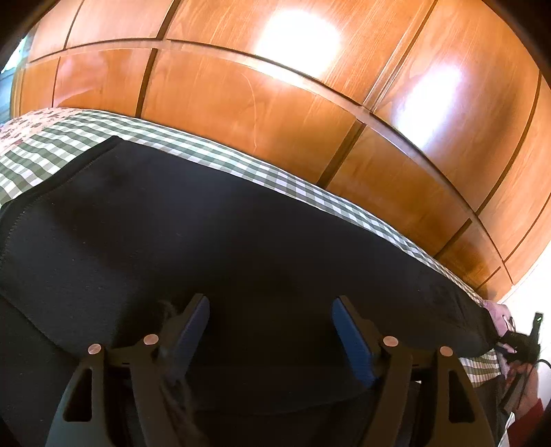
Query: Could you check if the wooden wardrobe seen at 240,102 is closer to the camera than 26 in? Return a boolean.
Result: true
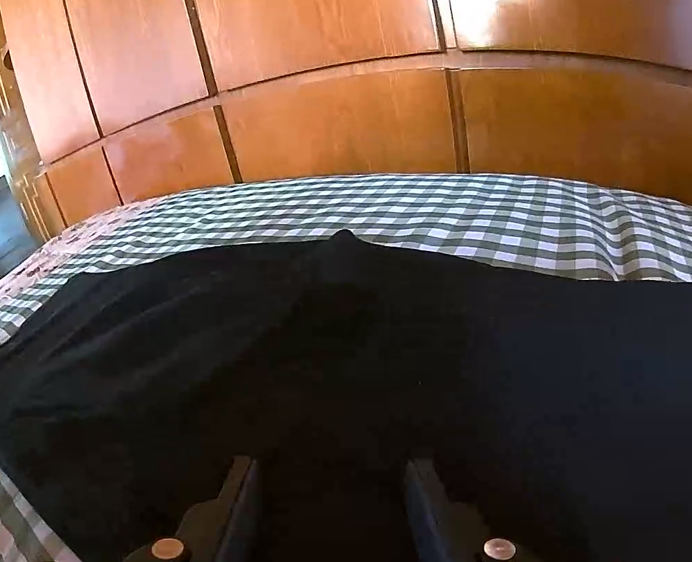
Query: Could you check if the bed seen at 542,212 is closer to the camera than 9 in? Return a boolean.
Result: false
